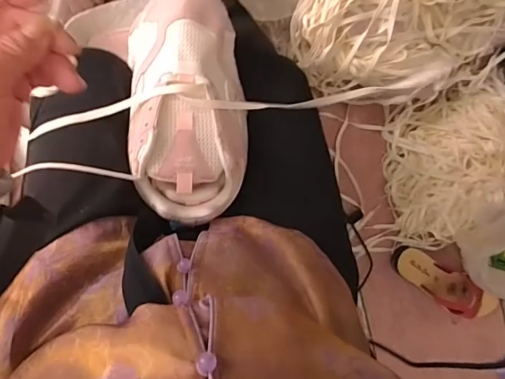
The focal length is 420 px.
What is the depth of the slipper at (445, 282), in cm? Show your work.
Edges: (396, 248), (488, 314)
Real size parallel to the image plane ~ 23.0 cm
Size in pixels = sqrt((488 - 396)**2 + (314 - 248)**2) = 113 px
Distance = focal length * real size / size in pixels = 420 * 23.0 / 113 = 85.5 cm
